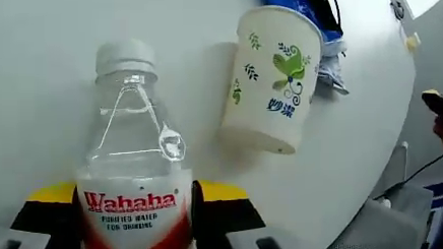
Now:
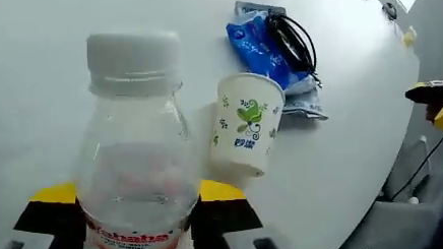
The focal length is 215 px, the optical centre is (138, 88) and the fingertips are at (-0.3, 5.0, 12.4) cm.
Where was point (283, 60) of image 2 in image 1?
[310, 12]
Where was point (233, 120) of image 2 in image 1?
[266, 70]
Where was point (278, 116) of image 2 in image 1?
[316, 77]
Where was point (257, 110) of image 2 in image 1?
[300, 62]
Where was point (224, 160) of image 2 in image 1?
[246, 127]
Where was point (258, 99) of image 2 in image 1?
[301, 46]
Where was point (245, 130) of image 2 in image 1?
[284, 88]
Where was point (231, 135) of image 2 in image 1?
[262, 92]
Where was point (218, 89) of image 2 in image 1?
[240, 26]
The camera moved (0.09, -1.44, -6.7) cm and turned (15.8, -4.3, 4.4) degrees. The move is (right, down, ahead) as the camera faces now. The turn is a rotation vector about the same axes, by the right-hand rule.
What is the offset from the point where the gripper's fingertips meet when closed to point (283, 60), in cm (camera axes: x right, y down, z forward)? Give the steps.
Same point in image 1: (310, 12)
Lens distortion: too large to triangulate
Estimated depth ≈ 23.1 cm
Right of the camera ≈ 19.0 cm
Down from the camera ≈ -3.7 cm
From the fingertips = (right, down, depth) - fingertips = (19.0, -3.7, 23.1) - (-0.3, 5.0, 12.4) = (19.3, -8.7, 10.7) cm
Between the fingers? no
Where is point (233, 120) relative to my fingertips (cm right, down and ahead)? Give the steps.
Same point in image 1: (266, 70)
Lens distortion: too large to triangulate
Estimated depth ≈ 16.6 cm
Right of the camera ≈ 7.9 cm
Down from the camera ≈ 2.7 cm
From the fingertips = (right, down, depth) - fingertips = (7.9, 2.7, 16.6) - (-0.3, 5.0, 12.4) = (8.2, -2.3, 4.2) cm
Between the fingers? no
